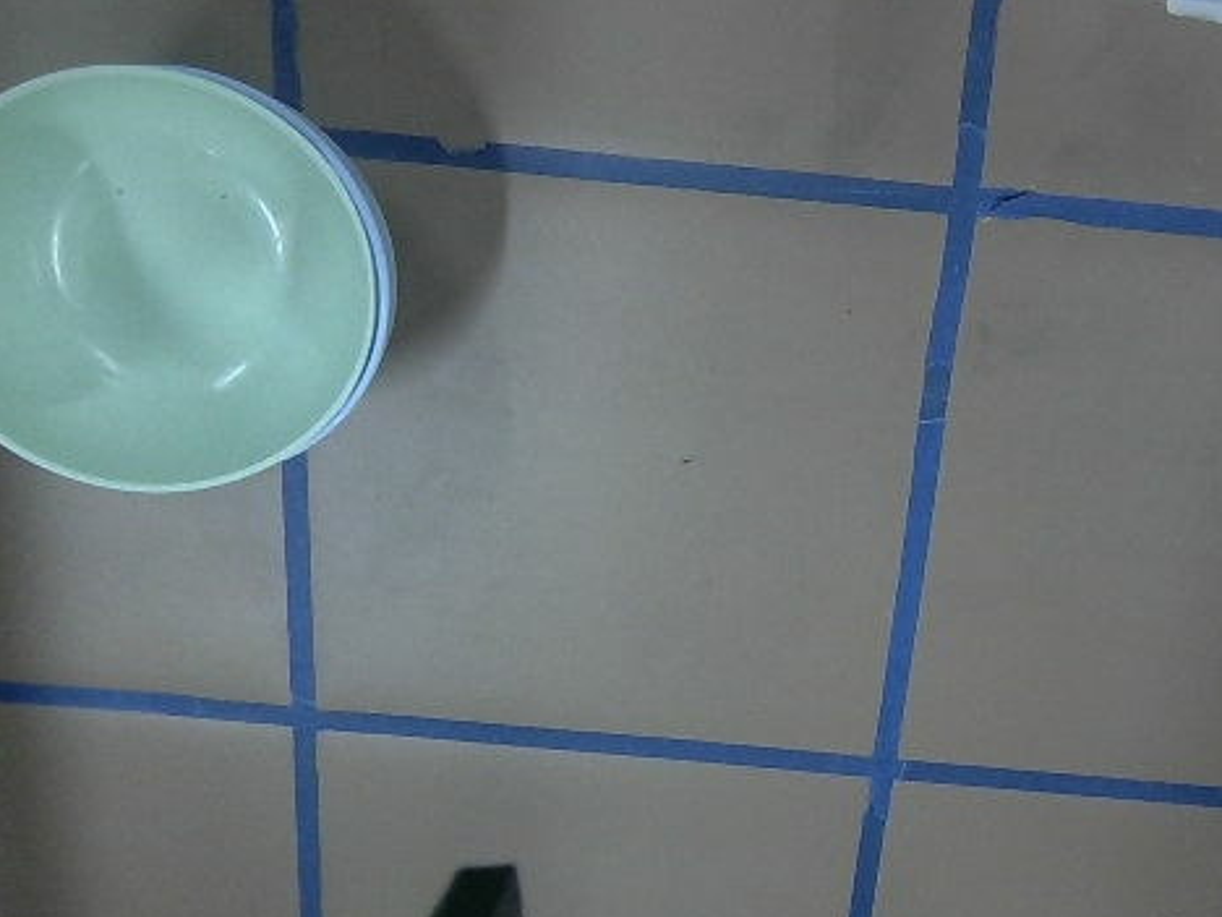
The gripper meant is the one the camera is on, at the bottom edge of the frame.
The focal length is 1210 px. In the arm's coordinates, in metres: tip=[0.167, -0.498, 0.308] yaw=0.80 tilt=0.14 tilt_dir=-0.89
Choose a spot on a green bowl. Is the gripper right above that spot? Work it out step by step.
Green bowl: pixel (165, 273)
Spot straight below the gripper: (838, 397)
Offset right in the picture ≈ -0.240 m
Offset up in the picture ≈ 0.055 m
Picture right, in the arm's axes = (cos(yaw), sin(yaw)) = (cos(0.80), sin(0.80)) = (0.697, 0.717)
Picture up, in the arm's axes = (-sin(yaw), cos(yaw)) = (-0.717, 0.697)
Move = offset right · picture right + offset up · picture up = -0.240 · (0.697, 0.717) + 0.055 · (-0.717, 0.697) = (-0.207, -0.134) m
Goal = tip + move = (0.167, -0.498) + (-0.207, -0.134) = (-0.040, -0.632) m
Length of the move = √((-0.207)² + (-0.134)²) = 0.247 m
Lined up (within 0.02 m)? 0.247 ≥ 0.02, so no
